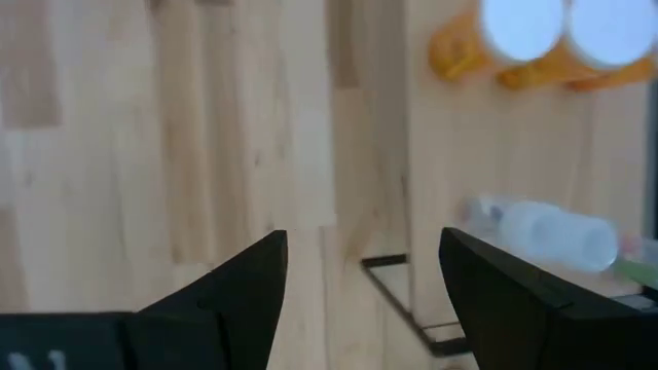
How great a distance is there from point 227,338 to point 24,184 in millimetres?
372

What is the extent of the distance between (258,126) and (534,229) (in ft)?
0.87

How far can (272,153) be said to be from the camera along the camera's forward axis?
0.35 m

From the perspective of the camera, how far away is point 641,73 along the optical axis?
8.14 inches

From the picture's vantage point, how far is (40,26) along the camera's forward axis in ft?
0.99

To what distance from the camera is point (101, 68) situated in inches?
12.40

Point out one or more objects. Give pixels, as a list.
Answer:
- clear bottle (550,232)

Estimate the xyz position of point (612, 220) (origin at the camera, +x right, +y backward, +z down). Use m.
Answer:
(0.220, -0.262, 0.026)

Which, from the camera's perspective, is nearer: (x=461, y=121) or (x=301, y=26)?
(x=461, y=121)

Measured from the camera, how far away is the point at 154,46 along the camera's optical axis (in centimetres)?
32.1

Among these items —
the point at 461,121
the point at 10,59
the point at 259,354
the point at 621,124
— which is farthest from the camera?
the point at 10,59

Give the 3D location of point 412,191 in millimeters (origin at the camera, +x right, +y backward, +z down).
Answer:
(54, -230, 2)

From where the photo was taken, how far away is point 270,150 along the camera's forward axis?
1.158ft

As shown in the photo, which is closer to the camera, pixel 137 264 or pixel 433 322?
pixel 433 322

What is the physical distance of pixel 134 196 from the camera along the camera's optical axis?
1.092ft

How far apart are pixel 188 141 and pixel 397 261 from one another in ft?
0.87

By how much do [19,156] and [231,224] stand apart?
204 mm

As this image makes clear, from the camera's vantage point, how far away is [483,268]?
0.08 m
